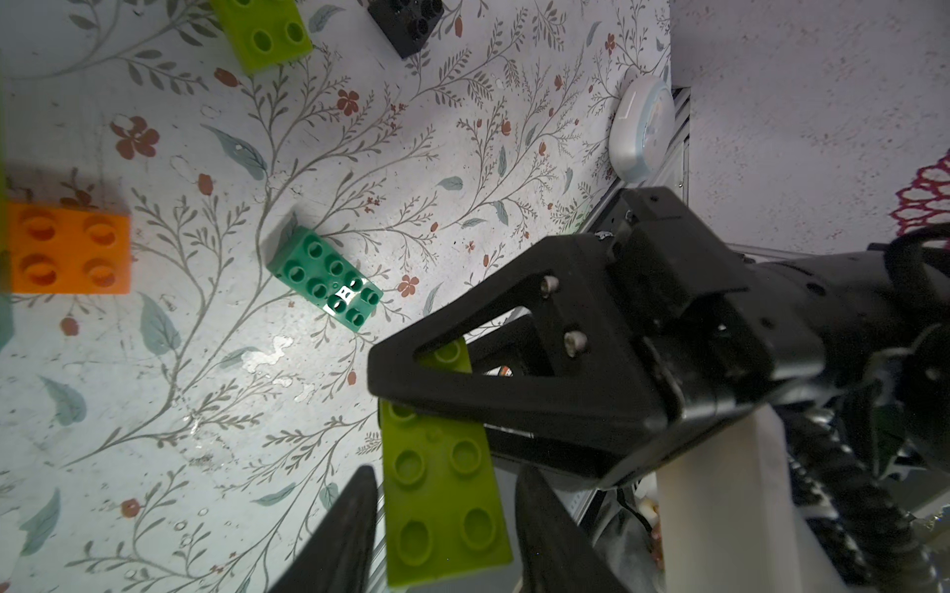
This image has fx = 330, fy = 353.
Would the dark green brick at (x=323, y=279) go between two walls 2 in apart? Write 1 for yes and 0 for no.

1

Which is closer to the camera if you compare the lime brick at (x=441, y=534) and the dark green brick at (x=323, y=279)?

lime brick

